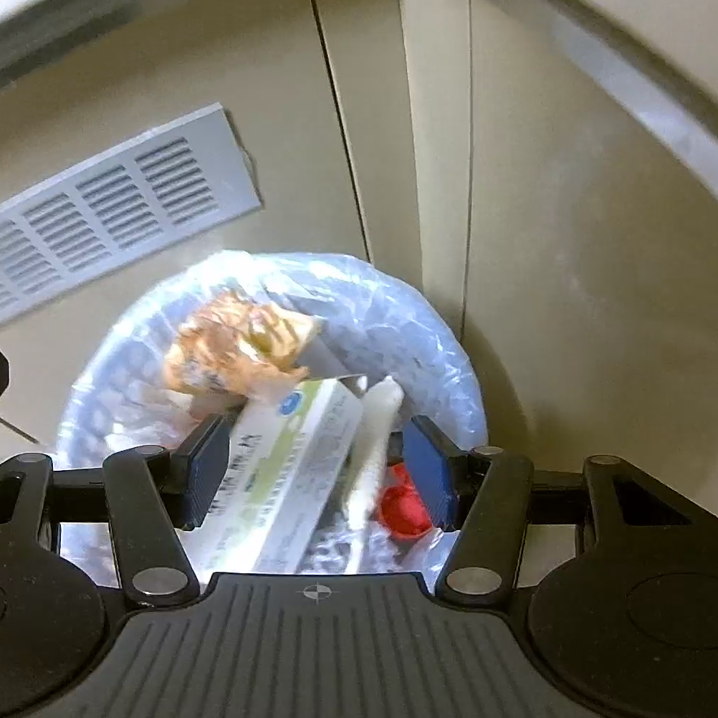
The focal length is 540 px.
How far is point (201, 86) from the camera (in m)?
0.256
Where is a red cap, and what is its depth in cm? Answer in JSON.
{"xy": [400, 507], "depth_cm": 28.0}
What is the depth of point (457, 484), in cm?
9.7
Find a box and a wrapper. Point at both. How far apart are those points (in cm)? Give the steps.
Box: pixel (288, 461), depth ≈ 26.6 cm
Wrapper: pixel (239, 350), depth ≈ 30.3 cm
Gap across the image ≈ 6.1 cm
Depth gap = 30.3 - 26.6 = 3.7 cm
Distance = √(gap across the image² + depth gap²) = √(6.1² + 3.7²) = 7.1 cm
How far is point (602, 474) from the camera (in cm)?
7.9
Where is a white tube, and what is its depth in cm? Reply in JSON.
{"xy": [375, 447], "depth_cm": 29.9}
